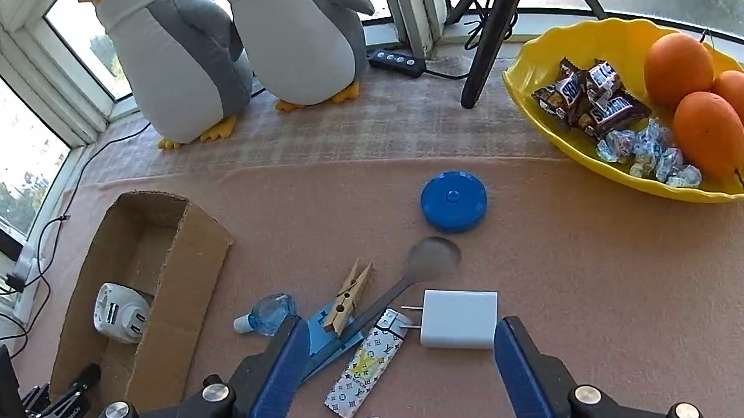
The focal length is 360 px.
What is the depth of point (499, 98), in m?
0.325
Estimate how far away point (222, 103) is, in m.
0.379
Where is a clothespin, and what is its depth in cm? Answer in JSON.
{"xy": [351, 290], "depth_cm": 24.8}
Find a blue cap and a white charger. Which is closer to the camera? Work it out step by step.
Blue cap: pixel (455, 195), depth ~ 26.7 cm
White charger: pixel (458, 319), depth ~ 21.4 cm
Depths: 21.4 < 26.7
Closer: white charger
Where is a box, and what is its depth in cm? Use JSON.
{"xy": [157, 242], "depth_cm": 34.0}
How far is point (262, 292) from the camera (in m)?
0.283
